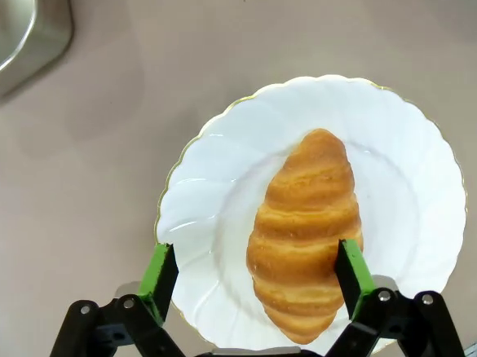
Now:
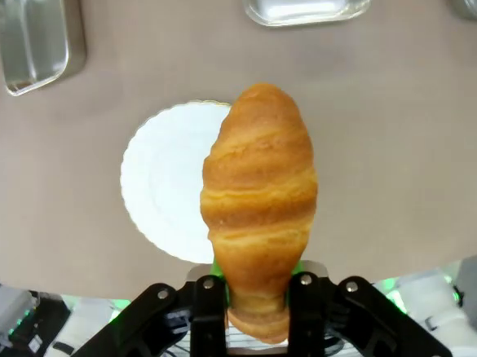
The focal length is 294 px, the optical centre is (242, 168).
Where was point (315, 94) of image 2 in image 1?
[475, 59]
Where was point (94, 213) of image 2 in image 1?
hidden
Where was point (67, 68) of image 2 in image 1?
[34, 38]
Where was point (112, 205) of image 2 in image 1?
hidden
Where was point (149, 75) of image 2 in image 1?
[197, 41]
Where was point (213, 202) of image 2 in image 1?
moved
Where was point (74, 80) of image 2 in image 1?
[53, 76]
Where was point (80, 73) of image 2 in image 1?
[62, 63]
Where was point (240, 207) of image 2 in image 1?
moved
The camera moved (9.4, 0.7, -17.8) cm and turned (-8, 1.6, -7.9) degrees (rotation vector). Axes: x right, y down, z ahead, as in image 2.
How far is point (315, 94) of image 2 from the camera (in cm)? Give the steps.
Same point in image 1: (475, 59)
Lens distortion: too large to triangulate
Estimated depth ≈ 33.0 cm
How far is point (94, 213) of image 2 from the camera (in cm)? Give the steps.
Same point in image 1: hidden, so can't triangulate
Estimated depth ≈ 40.9 cm
